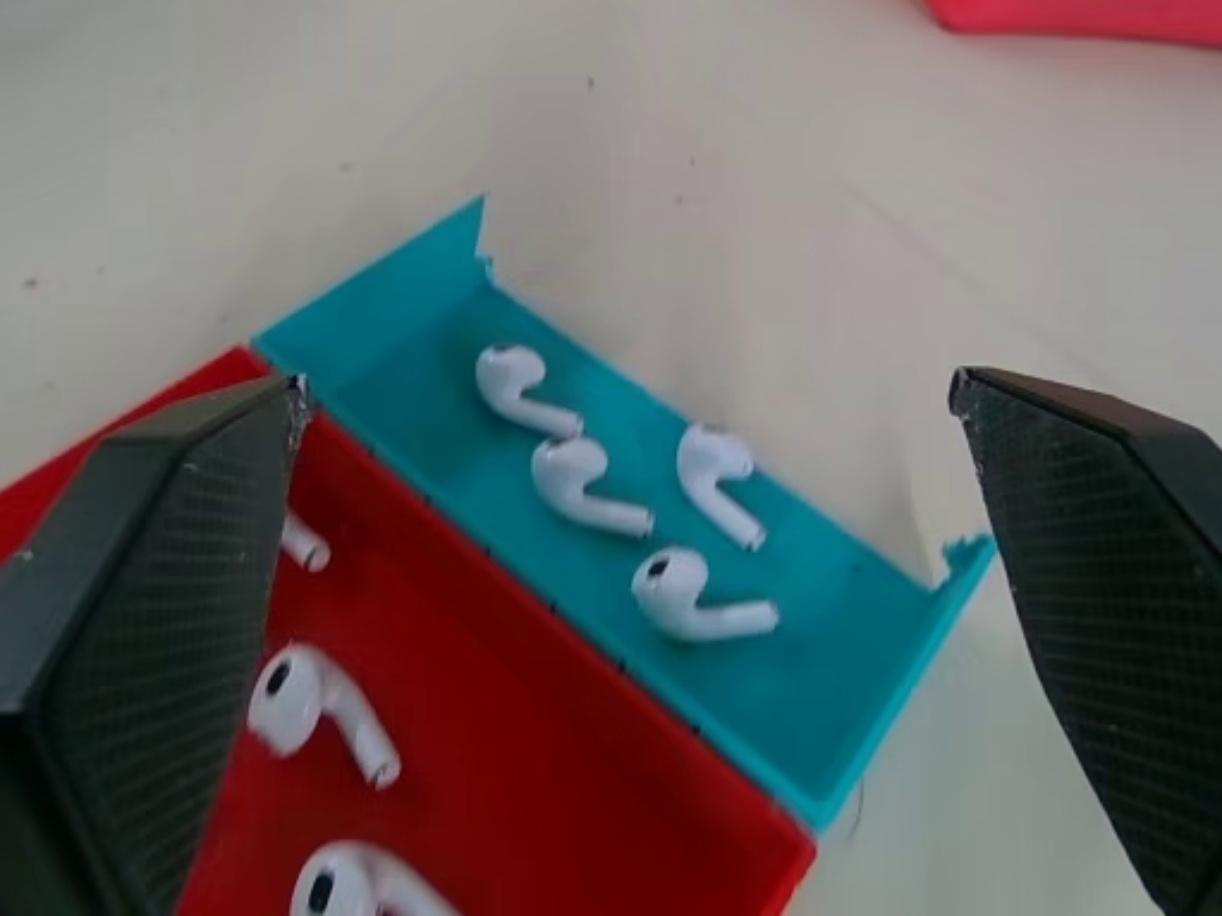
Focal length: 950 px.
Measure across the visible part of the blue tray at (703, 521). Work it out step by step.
Physical span ≈ 14.8 cm
Edge pixels: (385, 259), (910, 691)
Span in pixels = √((910 - 385)² + (691 - 259)²) = 680 px
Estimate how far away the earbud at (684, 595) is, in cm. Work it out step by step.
Physical span ≈ 2.4 cm
Edge pixels: (642, 567), (743, 635)
Span in pixels = √((743 - 642)² + (635 - 567)²) = 122 px
Distance from the camera = focal length × physical span / span in pixels = 950 × 2.4 / 122 = 18.7 cm
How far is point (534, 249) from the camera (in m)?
0.279
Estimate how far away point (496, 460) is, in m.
0.221
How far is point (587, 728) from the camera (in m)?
0.175
